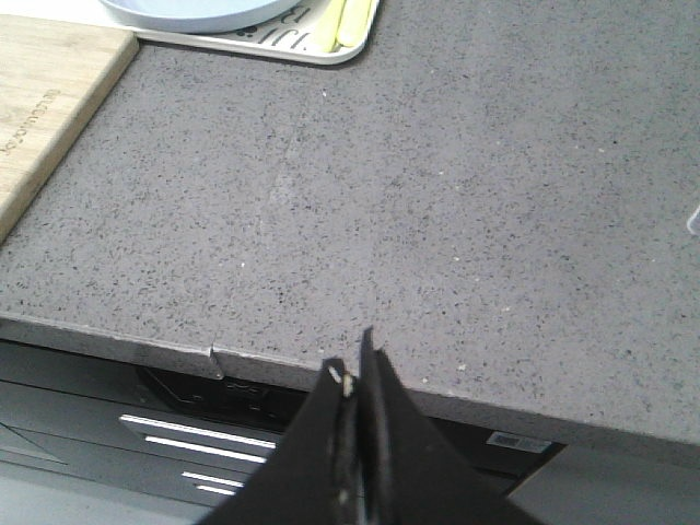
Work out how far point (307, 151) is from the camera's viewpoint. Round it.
39 centimetres
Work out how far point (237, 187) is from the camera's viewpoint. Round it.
37 centimetres
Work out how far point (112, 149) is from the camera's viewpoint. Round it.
39 centimetres
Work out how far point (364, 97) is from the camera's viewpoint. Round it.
42 centimetres
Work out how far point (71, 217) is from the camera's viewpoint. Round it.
36 centimetres
